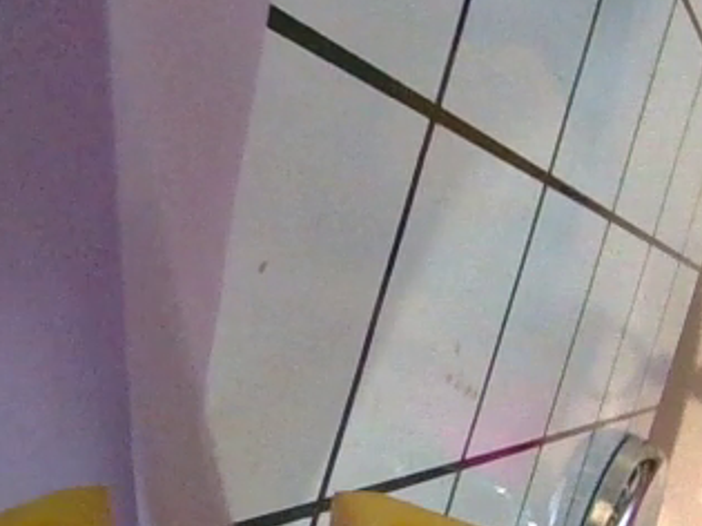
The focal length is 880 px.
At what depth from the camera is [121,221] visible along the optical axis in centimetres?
13.1

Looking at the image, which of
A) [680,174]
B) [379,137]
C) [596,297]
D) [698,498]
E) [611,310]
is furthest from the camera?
[698,498]

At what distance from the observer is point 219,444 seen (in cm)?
17.4

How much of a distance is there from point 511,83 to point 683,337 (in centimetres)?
52.8

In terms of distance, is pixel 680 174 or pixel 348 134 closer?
pixel 348 134

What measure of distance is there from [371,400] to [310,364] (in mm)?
39

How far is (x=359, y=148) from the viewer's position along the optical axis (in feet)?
0.621

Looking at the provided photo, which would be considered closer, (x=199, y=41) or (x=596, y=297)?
(x=199, y=41)

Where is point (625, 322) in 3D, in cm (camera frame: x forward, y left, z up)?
(48.8, -13.9, -3.0)

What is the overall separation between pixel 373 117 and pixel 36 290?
0.093m

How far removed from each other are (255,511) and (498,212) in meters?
0.124

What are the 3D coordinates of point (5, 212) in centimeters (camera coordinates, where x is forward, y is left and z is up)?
(11.1, 4.5, 0.6)

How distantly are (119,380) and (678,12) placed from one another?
0.342 m

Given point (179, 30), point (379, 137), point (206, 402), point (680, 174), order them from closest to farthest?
point (179, 30) → point (206, 402) → point (379, 137) → point (680, 174)

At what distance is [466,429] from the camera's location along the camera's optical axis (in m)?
0.306

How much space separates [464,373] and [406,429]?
0.127 feet

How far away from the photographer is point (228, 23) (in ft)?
0.458

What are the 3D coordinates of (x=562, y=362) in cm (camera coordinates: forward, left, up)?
(39.3, -8.7, -4.1)

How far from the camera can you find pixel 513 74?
10.01 inches

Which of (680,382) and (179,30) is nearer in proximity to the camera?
(179,30)

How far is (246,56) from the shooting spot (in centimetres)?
14.6

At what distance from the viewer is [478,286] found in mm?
277

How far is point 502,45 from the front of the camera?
0.242 metres
